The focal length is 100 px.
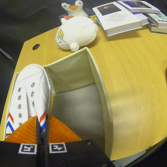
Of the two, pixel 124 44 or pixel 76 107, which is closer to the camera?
pixel 76 107

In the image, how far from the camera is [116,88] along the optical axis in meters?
0.317

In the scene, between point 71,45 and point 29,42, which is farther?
point 29,42

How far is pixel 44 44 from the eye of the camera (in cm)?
54.9

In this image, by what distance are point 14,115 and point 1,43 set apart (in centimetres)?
90.5

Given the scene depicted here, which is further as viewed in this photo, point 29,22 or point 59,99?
point 29,22

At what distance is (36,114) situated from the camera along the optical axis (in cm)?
13.0

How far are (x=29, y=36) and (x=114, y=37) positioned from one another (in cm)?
64.7

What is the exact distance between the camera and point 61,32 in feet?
1.228

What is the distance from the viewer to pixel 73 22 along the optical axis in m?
0.346

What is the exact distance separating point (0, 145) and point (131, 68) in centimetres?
37.7

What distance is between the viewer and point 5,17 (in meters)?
0.434

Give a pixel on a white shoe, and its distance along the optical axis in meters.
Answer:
[28,97], 0.145 meters

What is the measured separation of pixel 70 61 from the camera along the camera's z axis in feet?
0.688

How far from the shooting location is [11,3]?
357 millimetres

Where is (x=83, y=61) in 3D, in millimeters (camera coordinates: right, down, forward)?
(1, -54, 219)

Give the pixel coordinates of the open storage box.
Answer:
(106, 106)

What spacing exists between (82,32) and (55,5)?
1.299 ft

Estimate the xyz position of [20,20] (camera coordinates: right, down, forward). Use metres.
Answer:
(-0.394, -0.522, 0.504)
